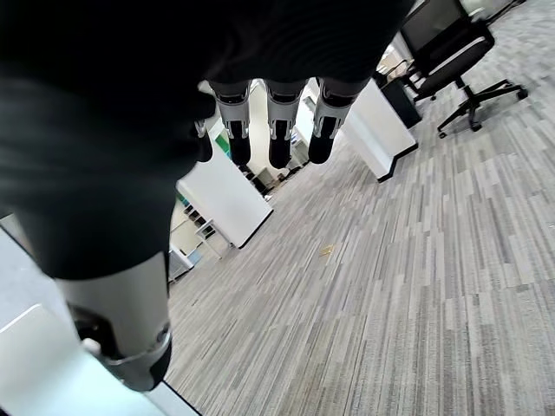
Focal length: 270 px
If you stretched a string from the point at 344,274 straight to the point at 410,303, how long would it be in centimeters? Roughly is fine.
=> 52cm
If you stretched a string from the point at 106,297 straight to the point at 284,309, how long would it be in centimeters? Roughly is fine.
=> 177cm
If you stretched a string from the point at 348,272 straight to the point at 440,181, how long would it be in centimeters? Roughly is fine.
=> 80cm
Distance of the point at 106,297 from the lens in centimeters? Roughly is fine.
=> 8cm
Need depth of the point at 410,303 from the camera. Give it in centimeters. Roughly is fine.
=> 107cm
